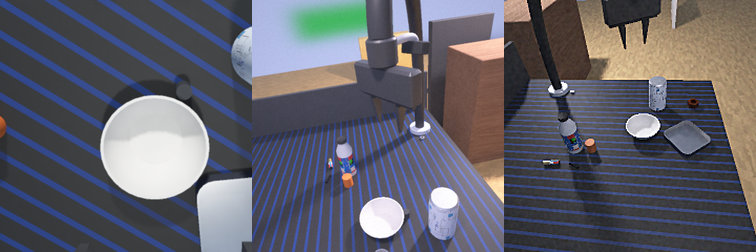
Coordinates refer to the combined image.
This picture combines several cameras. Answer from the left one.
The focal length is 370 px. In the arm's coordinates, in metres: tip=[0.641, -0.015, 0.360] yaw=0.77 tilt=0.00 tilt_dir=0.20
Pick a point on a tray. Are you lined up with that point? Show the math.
Tray: at (248, 211)
Spot straight below the gripper: (164, 100)
Gap right in the image ≈ 0.101 m
Gap up in the image ≈ -0.145 m
Image right, in the arm's axes = (cos(yaw), sin(yaw)) = (cos(0.77), sin(0.77)) = (0.718, 0.696)
Image up, in the arm's axes = (-sin(yaw), cos(yaw)) = (-0.696, 0.718)
Move = gap right × image right + gap up × image up = 0.101 × (0.718, 0.696) + (-0.145) × (-0.696, 0.718) = (0.173, -0.034) m
New position = tip + move = (0.641, -0.015) + (0.173, -0.034) = (0.814, -0.049) m
Length of the move = √(0.173² + (-0.034)²) = 0.176 m
Lined up (within 0.02 m)? 0.176 ≥ 0.02, so no
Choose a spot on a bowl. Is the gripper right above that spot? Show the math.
Bowl: at (154, 147)
Spot straight below the gripper: (164, 100)
Gap right in the image ≈ -0.013 m
Gap up in the image ≈ -0.060 m
Image right, in the arm's axes = (cos(yaw), sin(yaw)) = (cos(0.77), sin(0.77)) = (0.718, 0.696)
Image up, in the arm's axes = (-sin(yaw), cos(yaw)) = (-0.696, 0.718)
Move = gap right × image right + gap up × image up = -0.013 × (0.718, 0.696) + (-0.060) × (-0.696, 0.718) = (0.032, -0.052) m
New position = tip + move = (0.641, -0.015) + (0.032, -0.052) = (0.673, -0.067) m
Length of the move = √(0.032² + (-0.052)²) = 0.061 m
Lined up (within 0.02 m)? 0.061 ≥ 0.02, so no
